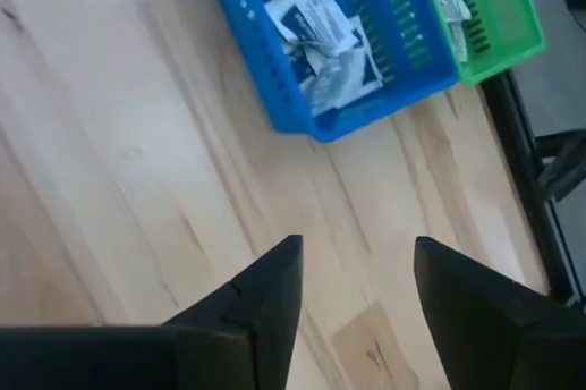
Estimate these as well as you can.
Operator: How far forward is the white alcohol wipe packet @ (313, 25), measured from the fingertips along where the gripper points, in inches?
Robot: The white alcohol wipe packet @ (313, 25): 5.7 inches.
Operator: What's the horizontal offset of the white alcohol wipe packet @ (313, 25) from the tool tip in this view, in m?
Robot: 0.019 meters to the left.
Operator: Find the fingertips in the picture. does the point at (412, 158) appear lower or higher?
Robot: The point at (412, 158) is higher in the picture.
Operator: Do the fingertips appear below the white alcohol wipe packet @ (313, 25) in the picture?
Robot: Yes.
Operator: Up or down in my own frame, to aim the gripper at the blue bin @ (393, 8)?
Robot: Go up.
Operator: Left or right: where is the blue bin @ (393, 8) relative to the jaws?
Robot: It's right for the blue bin @ (393, 8).
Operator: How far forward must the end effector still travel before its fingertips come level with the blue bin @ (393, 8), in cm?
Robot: About 15.8 centimeters along the axis.
